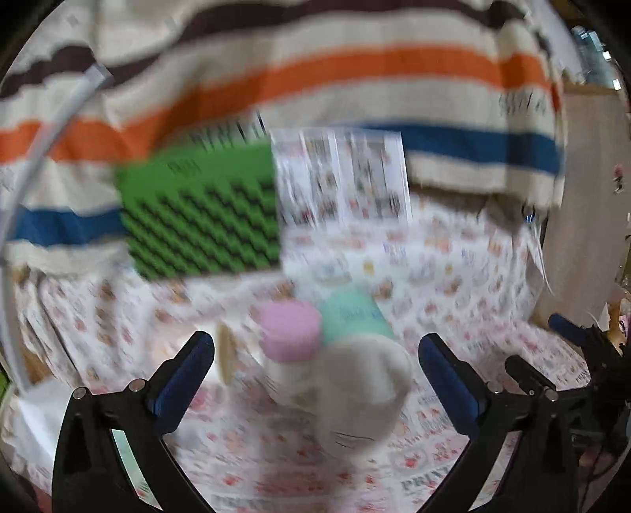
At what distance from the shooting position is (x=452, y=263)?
31.6 centimetres

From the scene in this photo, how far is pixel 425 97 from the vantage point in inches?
11.56

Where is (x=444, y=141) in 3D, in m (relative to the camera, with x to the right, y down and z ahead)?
(0.215, -0.202, 0.323)

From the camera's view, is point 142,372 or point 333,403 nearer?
point 333,403

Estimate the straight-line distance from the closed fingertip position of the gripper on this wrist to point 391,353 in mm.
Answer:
88

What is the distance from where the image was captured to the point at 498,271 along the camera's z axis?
1.143 feet

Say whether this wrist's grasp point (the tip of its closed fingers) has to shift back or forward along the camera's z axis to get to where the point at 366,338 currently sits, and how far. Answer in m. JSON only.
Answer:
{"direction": "forward", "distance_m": 0.066}

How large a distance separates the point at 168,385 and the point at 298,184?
1.073ft

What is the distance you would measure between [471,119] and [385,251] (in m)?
0.270

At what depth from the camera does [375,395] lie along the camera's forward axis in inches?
5.65

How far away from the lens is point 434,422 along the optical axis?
0.205m

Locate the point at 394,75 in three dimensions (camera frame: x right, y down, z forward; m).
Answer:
(0.132, -0.310, 0.294)

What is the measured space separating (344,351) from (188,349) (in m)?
0.128

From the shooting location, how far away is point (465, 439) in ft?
0.566

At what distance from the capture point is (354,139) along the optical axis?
359 mm

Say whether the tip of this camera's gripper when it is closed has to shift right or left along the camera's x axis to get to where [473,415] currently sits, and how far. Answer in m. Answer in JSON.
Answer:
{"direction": "right", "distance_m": 0.051}

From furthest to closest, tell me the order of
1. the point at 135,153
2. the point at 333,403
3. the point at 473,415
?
the point at 135,153
the point at 333,403
the point at 473,415

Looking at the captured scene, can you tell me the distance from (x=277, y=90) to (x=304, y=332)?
34.4 centimetres

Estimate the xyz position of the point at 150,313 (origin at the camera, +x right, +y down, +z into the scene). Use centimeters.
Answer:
(-21.5, 6.6, 26.2)

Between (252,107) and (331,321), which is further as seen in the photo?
(252,107)

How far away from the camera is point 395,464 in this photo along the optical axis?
166 mm

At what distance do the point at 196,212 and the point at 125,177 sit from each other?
92mm

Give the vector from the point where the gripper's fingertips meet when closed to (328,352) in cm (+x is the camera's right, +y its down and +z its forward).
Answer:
(1.1, 3.5, 5.1)

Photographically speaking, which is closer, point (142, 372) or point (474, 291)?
point (142, 372)

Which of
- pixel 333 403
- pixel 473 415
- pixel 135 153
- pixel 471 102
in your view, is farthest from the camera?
pixel 471 102

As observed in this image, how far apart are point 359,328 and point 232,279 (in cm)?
15.2

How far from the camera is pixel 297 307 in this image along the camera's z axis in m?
0.251
